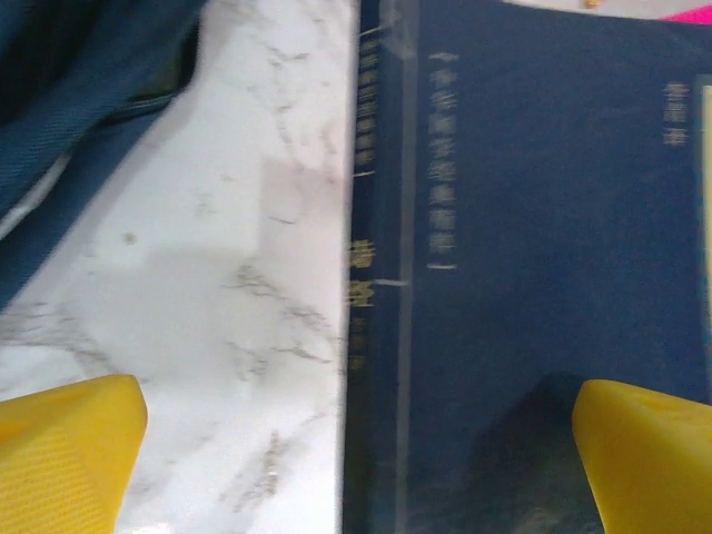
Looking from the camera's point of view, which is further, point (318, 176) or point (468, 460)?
point (318, 176)

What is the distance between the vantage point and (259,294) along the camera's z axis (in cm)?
22.9

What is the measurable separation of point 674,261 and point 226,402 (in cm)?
19.1

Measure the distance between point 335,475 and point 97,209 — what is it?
206mm

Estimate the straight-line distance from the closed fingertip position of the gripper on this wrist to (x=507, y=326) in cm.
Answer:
3.7

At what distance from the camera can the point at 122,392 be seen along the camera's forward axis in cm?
8.7

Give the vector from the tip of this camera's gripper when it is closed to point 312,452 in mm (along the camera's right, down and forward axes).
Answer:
(-26, 81, 162)

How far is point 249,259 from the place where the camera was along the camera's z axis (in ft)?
0.737

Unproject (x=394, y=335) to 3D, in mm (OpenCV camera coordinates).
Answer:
(9, 15, 93)

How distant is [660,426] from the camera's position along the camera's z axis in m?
0.070

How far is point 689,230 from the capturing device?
10.6 centimetres

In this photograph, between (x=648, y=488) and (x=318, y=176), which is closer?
(x=648, y=488)

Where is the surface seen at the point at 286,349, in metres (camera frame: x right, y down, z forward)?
(-0.038, 0.047, 0.243)

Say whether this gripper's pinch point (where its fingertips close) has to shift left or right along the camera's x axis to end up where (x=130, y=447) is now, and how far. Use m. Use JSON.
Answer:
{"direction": "left", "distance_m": 0.048}

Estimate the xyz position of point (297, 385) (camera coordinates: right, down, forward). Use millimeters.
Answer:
(-33, 69, 249)

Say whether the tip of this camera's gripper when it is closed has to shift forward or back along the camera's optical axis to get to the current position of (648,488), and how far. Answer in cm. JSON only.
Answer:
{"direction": "back", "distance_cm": 2.3}

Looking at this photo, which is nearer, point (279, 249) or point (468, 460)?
point (468, 460)

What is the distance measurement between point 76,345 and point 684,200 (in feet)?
0.660

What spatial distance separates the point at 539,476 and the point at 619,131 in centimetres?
8.4

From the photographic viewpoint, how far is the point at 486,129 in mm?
100

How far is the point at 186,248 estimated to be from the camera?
0.198 meters

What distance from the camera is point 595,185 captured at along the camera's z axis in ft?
0.340

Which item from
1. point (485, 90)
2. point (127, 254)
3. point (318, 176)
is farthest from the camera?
point (318, 176)

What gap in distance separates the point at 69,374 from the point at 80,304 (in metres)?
0.026

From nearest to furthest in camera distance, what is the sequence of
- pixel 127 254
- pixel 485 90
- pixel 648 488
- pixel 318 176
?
pixel 648 488 < pixel 485 90 < pixel 127 254 < pixel 318 176

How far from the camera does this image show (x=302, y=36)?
10.01 inches

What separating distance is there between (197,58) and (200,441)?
17.4 cm
